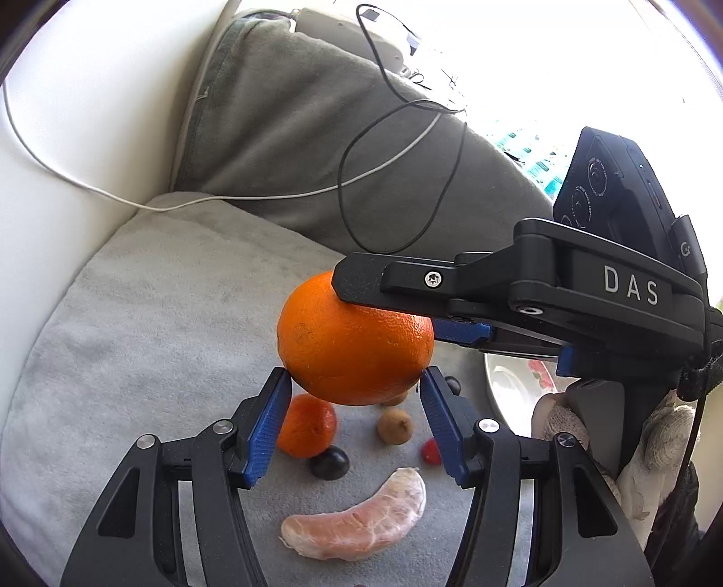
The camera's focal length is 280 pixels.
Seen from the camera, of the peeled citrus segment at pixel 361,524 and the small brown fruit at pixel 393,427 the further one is the small brown fruit.
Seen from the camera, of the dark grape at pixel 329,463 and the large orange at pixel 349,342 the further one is the dark grape.
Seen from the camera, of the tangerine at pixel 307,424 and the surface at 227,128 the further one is the surface at 227,128.
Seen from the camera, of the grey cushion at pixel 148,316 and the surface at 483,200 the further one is the surface at 483,200.
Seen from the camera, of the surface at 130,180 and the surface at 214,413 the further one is the surface at 130,180.
